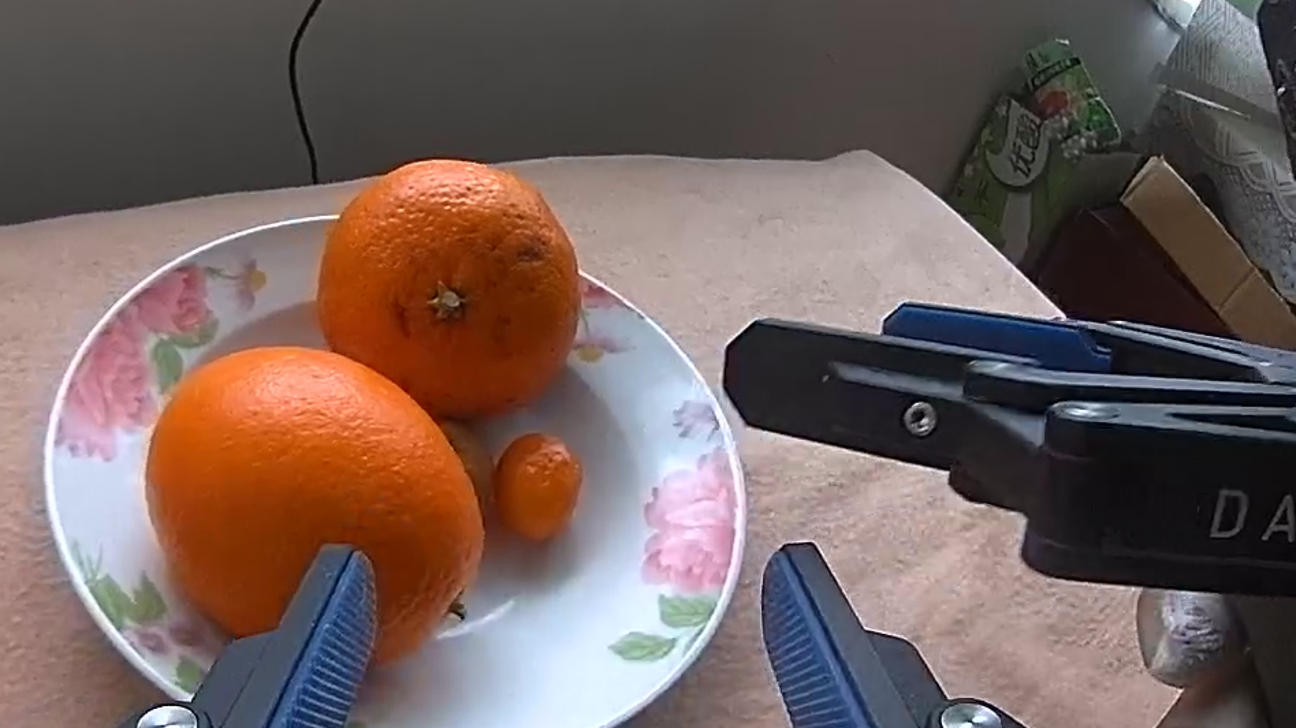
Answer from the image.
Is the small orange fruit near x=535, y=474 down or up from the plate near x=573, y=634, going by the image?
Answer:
up
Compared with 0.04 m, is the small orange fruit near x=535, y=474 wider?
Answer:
no
